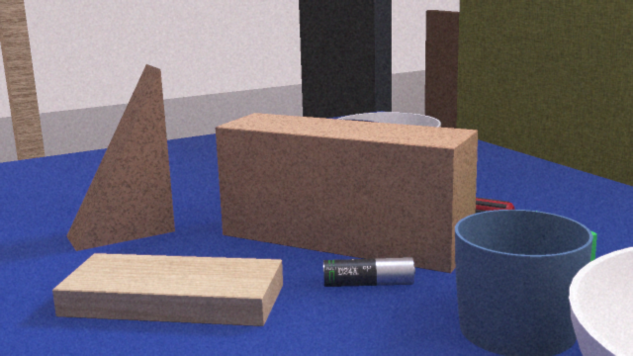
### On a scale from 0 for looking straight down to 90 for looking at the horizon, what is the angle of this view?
around 74°

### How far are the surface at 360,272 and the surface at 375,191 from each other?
around 7.5 centimeters

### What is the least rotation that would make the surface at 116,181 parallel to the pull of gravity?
around 1°

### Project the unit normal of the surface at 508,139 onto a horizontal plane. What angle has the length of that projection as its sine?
around 90°

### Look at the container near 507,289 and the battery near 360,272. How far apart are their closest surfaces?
around 5.3 centimeters

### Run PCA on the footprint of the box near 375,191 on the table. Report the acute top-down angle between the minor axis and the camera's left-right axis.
around 62°

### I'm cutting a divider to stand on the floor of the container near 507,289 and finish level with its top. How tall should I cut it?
around 6.3 centimeters

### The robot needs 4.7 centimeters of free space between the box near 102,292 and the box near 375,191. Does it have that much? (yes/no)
yes

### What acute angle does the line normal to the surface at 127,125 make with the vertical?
around 59°

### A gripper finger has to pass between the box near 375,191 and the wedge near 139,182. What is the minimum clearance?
around 5.0 centimeters

